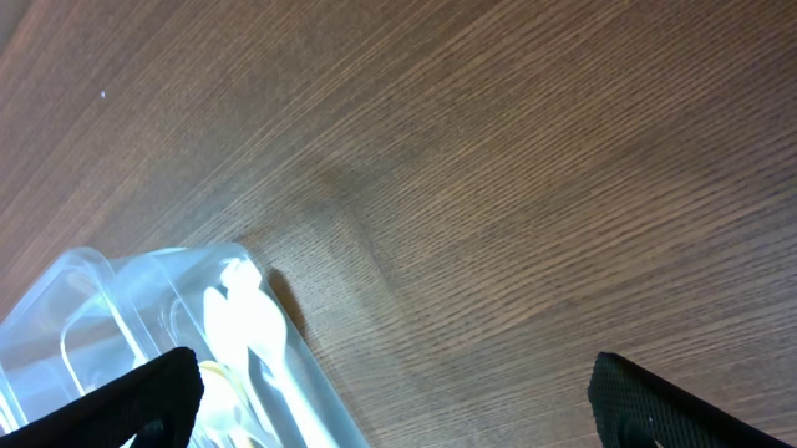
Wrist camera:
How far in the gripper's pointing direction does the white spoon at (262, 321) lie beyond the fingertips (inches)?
5.5
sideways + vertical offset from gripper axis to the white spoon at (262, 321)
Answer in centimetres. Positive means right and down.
[-8.7, 9.7]
